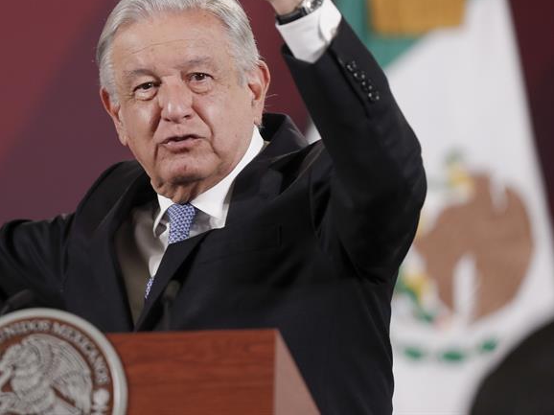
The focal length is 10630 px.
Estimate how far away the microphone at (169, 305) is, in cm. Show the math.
Opposite edges: (173, 280), (164, 331)
Actual size parallel to the image plane ≈ 5.1 cm
Size in the image = √((173 − 164)² + (331 − 280)²) = 52 px
Distance from the camera = focal length × actual size / size in the image = 10630 × 5.1 / 52 = 1042.6 cm
